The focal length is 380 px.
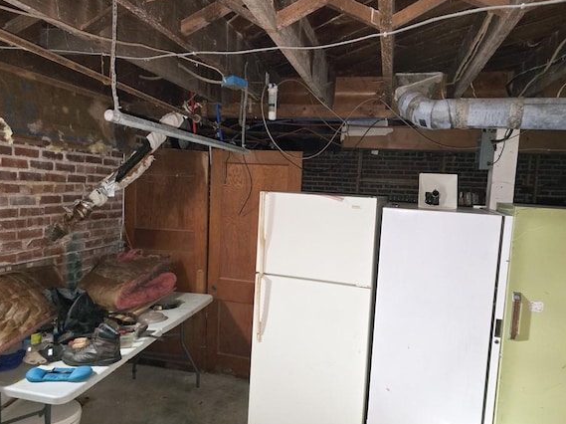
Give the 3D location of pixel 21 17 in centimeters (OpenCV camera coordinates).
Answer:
(-128, -95, 185)

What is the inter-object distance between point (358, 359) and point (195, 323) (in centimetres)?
173

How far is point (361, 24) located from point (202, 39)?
0.90 metres

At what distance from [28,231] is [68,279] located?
0.57 metres

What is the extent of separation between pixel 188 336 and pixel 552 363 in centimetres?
287

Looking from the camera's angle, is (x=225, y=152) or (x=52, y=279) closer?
(x=52, y=279)

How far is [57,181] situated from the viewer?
2726 mm

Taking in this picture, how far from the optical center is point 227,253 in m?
3.51

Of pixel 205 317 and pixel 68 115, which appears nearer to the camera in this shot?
pixel 68 115

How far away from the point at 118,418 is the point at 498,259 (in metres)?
2.90

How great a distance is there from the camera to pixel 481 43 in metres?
1.95

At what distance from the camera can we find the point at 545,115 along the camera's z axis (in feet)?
6.30

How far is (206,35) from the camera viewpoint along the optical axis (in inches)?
79.4

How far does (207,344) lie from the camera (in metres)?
3.58

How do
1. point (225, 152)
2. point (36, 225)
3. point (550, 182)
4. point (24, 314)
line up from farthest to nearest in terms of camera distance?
1. point (550, 182)
2. point (225, 152)
3. point (36, 225)
4. point (24, 314)

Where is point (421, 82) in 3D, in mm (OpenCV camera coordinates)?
(858, -806, 2360)

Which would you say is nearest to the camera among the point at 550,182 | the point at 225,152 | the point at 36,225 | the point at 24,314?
the point at 24,314

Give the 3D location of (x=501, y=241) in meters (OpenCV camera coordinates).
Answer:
(1.30, 0.17, 2.25)

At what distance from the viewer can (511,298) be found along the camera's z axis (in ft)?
7.34

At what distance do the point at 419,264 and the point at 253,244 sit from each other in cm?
155

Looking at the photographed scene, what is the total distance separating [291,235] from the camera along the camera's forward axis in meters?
2.62

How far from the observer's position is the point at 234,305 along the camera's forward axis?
3.52 meters

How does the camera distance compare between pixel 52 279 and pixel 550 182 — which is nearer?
pixel 52 279
